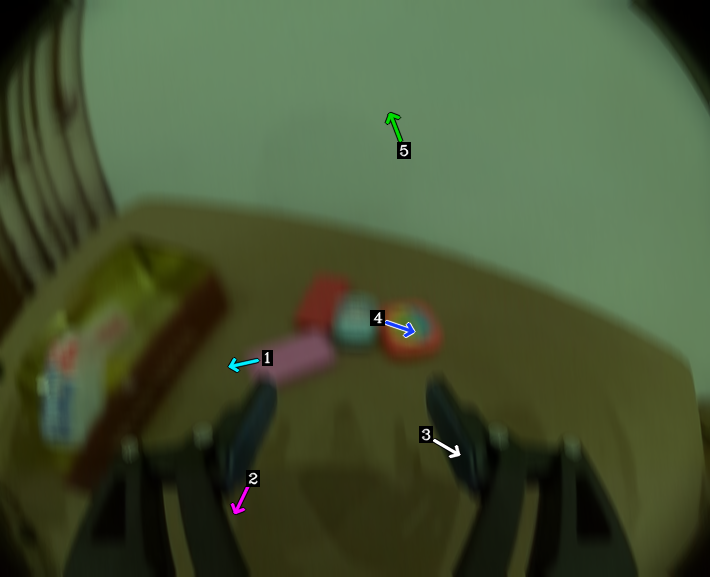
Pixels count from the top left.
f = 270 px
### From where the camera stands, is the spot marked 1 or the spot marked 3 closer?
The spot marked 3

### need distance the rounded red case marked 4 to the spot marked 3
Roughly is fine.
14 cm

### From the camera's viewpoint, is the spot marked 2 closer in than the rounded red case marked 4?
Yep

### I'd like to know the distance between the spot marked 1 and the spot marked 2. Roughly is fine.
12 cm

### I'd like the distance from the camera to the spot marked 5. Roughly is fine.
22 cm

